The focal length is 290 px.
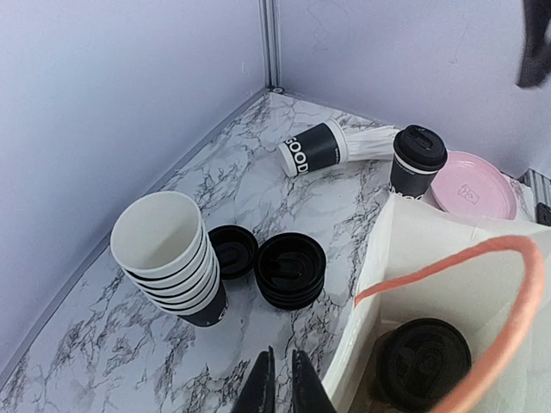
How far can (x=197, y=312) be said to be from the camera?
0.293m

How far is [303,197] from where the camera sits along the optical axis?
0.500 metres

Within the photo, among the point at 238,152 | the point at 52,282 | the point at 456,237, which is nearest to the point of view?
the point at 456,237

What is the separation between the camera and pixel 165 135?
0.530 meters

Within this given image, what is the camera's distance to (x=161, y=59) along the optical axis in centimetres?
44.0

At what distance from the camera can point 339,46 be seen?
607 millimetres

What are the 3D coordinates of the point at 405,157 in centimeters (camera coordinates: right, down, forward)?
(18.2, -8.0, 39.6)

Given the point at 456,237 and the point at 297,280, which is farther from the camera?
the point at 297,280

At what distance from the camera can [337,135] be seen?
1.568 ft

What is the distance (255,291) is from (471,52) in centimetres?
61.5

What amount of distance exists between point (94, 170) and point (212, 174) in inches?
8.76

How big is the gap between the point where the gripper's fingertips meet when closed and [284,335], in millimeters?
288

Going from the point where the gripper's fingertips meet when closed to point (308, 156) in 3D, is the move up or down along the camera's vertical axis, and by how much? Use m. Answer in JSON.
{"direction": "up", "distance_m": 0.148}

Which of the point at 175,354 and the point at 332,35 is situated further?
the point at 332,35

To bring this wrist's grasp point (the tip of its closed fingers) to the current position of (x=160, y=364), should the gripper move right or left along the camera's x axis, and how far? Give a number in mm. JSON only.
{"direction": "left", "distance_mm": 165}

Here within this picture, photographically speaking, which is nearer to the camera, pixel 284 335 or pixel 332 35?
pixel 284 335

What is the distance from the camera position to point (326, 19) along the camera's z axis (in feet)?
1.865

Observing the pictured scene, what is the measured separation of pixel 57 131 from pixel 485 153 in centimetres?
86.3

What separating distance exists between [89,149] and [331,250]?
0.418 metres

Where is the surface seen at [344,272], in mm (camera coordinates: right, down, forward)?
(93, 87, 411)

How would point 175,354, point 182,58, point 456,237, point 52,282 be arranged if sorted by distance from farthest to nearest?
point 182,58, point 52,282, point 175,354, point 456,237

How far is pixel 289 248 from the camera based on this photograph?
38.6 centimetres

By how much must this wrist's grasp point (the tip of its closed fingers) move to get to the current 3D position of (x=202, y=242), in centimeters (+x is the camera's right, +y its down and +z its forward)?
(-7.0, -2.7, 15.7)

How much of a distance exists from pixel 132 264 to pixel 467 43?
675 millimetres

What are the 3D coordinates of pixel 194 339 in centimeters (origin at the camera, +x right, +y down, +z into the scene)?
(-11.8, 17.3, 35.9)

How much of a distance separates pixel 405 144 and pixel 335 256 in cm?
19.8

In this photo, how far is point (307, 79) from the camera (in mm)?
723
